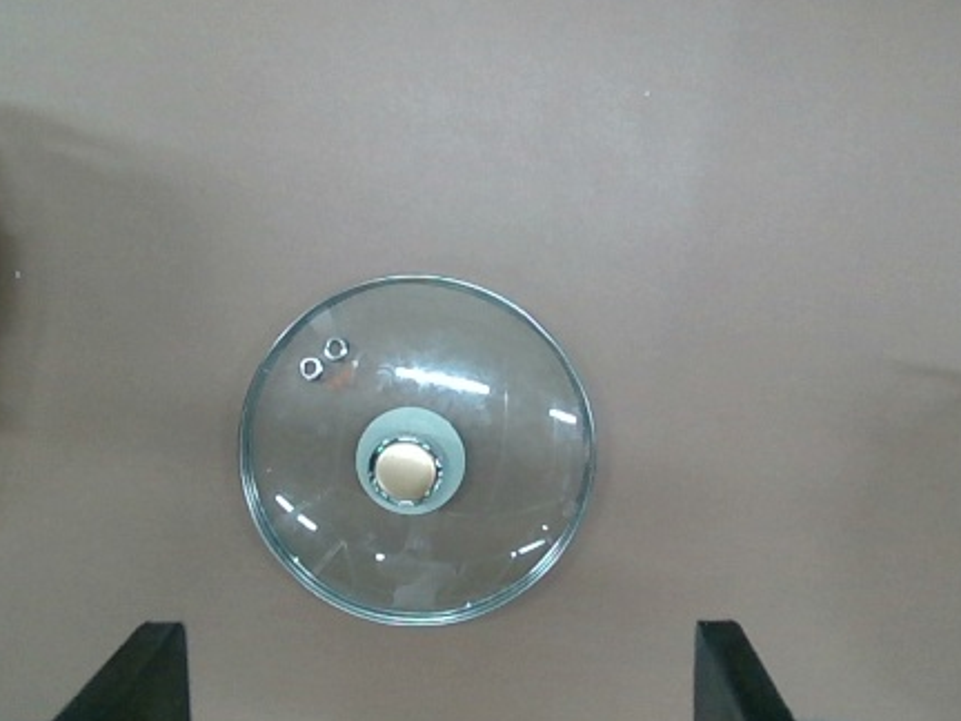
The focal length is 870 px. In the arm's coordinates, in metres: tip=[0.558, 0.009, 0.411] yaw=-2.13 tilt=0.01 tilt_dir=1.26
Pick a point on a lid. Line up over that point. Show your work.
Lid: pixel (419, 432)
Going straight down, the gripper lands at: (490, 349)
Gap right in the picture ≈ -0.046 m
Gap up in the picture ≈ -0.049 m
Picture right, in the arm's axes = (cos(yaw), sin(yaw)) = (cos(-2.13), sin(-2.13)) = (-0.531, -0.848)
Picture up, in the arm's axes = (-sin(yaw), cos(yaw)) = (0.848, -0.531)
Move = gap right × picture right + gap up × picture up = -0.046 × (-0.531, -0.848) + (-0.049) × (0.848, -0.531) = (-0.017, 0.065) m
Target = tip + move = (0.558, 0.009) + (-0.017, 0.065) = (0.541, 0.074) m
Length of the move = √((-0.017)² + 0.065²) = 0.067 m
Lined up before the move (within 0.02 m)? 0.067 ≥ 0.02, so no
